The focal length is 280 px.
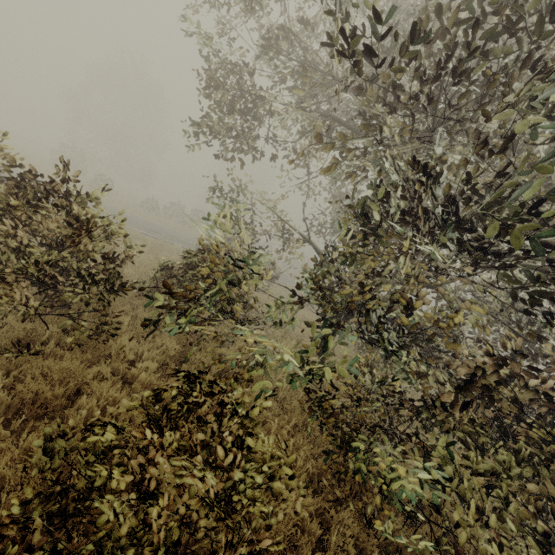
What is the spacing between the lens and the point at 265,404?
7.98 ft

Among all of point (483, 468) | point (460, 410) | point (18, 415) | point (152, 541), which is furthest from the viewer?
point (18, 415)

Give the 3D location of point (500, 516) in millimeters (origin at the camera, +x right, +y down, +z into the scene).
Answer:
(2376, 2542, 2953)

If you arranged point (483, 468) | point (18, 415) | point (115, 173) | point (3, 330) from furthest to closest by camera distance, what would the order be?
point (115, 173) > point (3, 330) > point (18, 415) > point (483, 468)

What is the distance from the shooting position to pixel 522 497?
369 cm

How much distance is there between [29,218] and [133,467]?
413 centimetres

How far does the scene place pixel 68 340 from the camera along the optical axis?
468 centimetres

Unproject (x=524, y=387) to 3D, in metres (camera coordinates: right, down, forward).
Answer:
(2.84, 1.26, 3.20)

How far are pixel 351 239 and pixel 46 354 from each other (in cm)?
528

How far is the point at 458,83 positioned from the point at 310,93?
213 inches

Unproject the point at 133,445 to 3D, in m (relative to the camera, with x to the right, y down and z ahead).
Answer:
(-1.20, 1.41, 2.32)

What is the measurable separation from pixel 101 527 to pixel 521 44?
5.20m

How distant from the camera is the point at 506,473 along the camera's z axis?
111 inches

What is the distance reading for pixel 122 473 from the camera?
2.17 metres

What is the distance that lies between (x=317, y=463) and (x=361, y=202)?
4.61 metres

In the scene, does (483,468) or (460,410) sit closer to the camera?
(483,468)

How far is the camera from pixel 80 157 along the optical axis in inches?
1216

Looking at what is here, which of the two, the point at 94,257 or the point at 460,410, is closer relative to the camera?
the point at 460,410

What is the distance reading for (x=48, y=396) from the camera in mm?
3609

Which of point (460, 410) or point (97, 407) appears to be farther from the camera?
point (97, 407)

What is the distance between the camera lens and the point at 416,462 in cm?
299
